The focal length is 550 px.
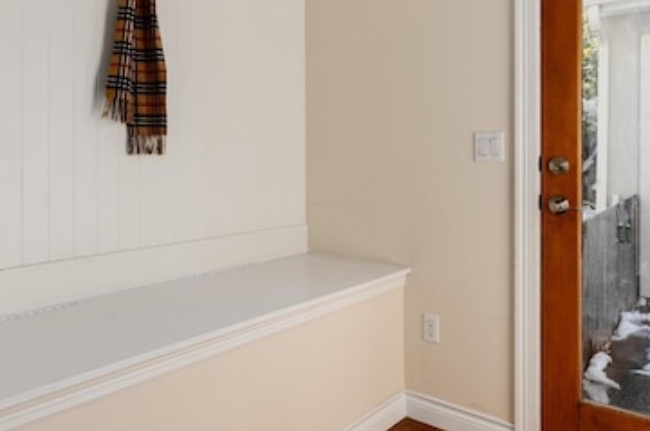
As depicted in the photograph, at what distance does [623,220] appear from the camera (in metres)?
1.92

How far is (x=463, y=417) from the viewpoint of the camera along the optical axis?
7.59 feet

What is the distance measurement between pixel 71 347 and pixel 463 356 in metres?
1.47

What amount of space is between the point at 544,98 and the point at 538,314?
2.63ft

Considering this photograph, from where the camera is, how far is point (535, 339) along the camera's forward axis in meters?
2.09

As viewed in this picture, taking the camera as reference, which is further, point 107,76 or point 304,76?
point 304,76

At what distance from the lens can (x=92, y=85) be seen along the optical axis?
1889mm

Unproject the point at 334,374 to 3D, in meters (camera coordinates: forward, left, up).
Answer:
(2.12, -0.04, -0.58)

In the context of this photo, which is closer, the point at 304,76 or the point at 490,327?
the point at 490,327

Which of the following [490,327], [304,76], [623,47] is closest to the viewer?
[623,47]

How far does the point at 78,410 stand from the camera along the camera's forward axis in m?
1.39

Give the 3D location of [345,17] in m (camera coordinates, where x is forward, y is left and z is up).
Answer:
(2.48, -0.10, 0.92)

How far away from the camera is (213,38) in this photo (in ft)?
7.39

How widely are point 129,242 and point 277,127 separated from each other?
87 centimetres

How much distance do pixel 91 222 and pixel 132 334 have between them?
524 mm

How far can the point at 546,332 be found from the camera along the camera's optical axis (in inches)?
81.6

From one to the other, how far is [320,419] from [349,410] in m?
0.17

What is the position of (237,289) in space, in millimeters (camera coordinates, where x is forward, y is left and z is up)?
(2090, 319, -263)

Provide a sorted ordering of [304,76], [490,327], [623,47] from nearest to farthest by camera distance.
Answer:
1. [623,47]
2. [490,327]
3. [304,76]

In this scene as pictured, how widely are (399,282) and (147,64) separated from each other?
1340 millimetres

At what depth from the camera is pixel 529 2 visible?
1.94m

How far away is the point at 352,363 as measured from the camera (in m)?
2.21

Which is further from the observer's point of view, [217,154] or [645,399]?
[217,154]
